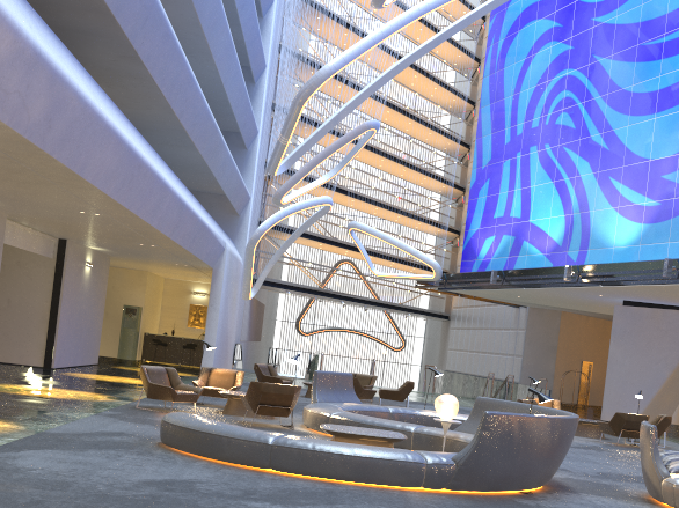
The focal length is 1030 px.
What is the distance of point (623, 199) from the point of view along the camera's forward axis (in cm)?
3183

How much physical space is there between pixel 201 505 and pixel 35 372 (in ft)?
56.4

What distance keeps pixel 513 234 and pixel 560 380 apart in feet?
37.9

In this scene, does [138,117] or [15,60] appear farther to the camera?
[138,117]

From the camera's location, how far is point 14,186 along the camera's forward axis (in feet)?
55.2

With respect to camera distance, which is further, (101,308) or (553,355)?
(553,355)

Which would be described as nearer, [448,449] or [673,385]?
[448,449]

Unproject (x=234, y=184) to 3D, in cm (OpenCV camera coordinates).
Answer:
(-349, -230, 3462)

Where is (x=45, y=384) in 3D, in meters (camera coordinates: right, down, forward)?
(-6.05, 2.70, 21.11)

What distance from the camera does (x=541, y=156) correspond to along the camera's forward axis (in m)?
37.3

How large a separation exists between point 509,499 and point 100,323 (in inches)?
889

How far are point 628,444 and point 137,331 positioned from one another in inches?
836

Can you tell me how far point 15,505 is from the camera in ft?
25.9

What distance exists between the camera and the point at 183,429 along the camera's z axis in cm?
1221

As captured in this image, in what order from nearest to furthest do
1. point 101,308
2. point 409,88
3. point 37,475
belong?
1. point 37,475
2. point 101,308
3. point 409,88

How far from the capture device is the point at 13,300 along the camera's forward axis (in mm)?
27075

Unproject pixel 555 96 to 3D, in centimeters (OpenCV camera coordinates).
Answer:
(769, -557, 3699)

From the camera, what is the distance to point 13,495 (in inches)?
326

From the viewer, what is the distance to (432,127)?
191 ft

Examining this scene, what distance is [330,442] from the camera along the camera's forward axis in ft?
37.7

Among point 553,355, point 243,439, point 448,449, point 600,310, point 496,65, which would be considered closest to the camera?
point 243,439

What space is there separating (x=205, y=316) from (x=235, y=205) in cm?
800

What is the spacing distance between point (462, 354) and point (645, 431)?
44.3 m
